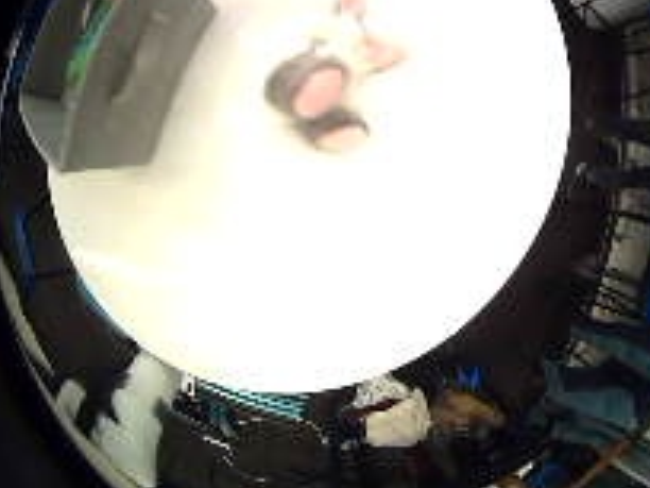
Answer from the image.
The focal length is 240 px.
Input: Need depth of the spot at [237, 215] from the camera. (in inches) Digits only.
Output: 12.4
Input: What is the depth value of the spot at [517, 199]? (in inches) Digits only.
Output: 11.2
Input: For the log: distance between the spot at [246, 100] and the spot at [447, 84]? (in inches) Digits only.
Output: 10.5
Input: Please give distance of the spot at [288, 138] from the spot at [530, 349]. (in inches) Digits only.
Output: 85.6
